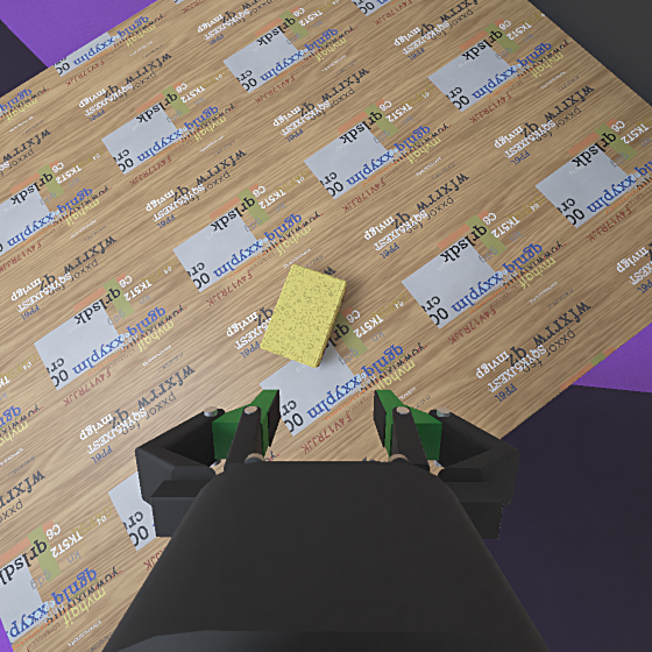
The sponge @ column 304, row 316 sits 143mm from the gripper's fingertips.
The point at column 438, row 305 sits 214mm from the gripper's fingertips.
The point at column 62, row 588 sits 392mm from the gripper's fingertips.
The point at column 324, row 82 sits 427mm from the gripper's fingertips.
